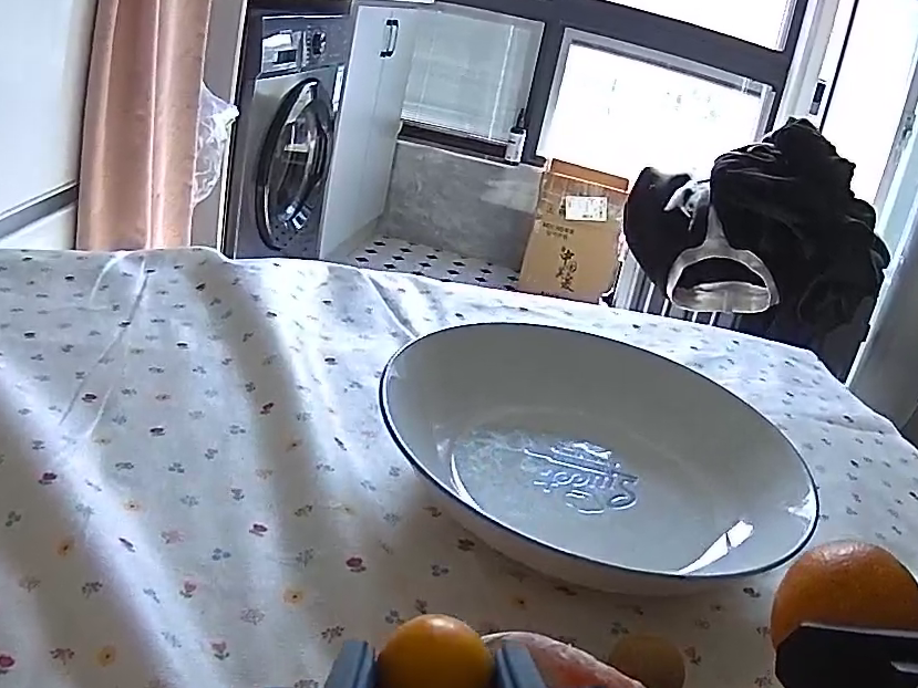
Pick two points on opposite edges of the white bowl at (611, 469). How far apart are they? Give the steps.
True size ≈ 19.6 cm
Opposite edges: (381, 399), (814, 526)
Size in pixels = √((814 − 381)² + (526 − 399)²) = 451 px
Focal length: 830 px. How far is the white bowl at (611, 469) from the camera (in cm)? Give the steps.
Distance from the camera = focal length × true size ÷ size in pixels = 830 × 19.6 ÷ 451 = 36.1 cm
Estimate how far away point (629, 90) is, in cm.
263.1
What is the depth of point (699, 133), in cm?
264.6
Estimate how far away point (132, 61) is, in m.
1.068
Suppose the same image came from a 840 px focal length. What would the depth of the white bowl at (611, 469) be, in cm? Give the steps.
Distance from the camera = focal length × true size ÷ size in pixels = 840 × 19.6 ÷ 451 = 36.5 cm
